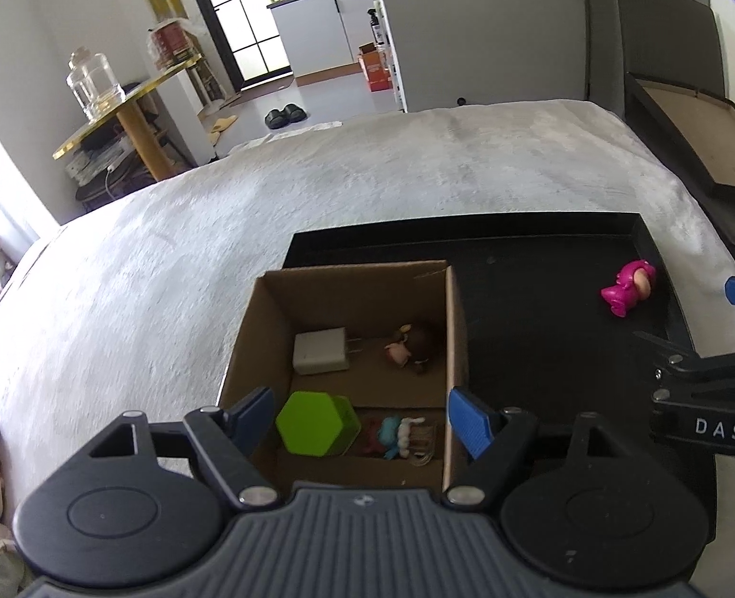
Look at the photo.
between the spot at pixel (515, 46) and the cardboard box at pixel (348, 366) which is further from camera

The spot at pixel (515, 46).

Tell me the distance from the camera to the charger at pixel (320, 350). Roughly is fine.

Approximately 28 cm.

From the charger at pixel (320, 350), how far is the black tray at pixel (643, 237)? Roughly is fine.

Approximately 34 cm.

